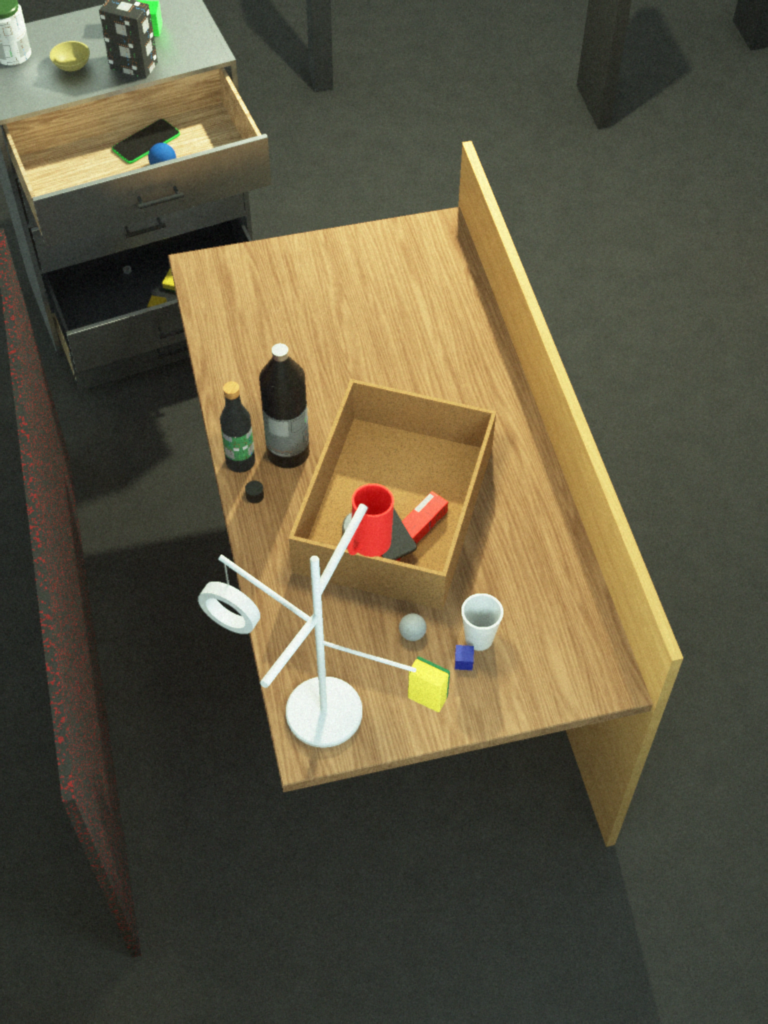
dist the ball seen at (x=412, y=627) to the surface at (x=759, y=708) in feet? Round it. 4 feet.
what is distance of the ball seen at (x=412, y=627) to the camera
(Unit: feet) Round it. 9 feet.
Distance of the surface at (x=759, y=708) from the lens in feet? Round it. 11 feet.
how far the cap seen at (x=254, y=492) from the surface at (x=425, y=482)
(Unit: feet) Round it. 1 foot.
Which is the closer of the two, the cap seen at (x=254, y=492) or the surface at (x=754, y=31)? The cap seen at (x=254, y=492).
